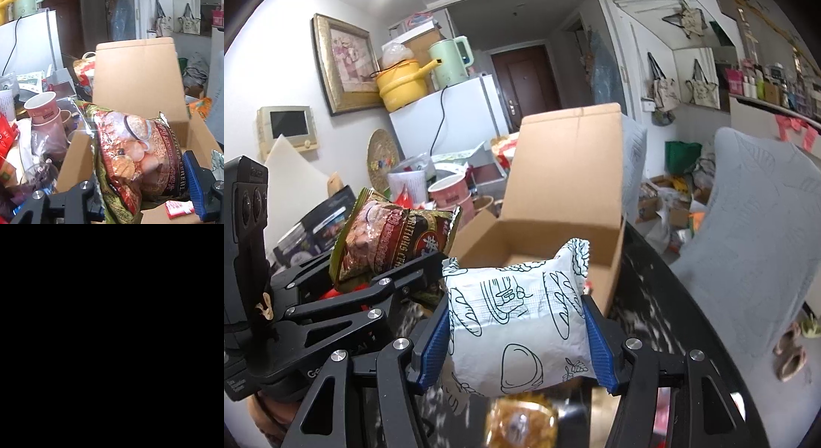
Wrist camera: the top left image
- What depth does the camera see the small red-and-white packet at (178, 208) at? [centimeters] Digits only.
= 24.8
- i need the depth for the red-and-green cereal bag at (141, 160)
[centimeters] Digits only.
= 8.2
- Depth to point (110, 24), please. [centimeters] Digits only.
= 207.9
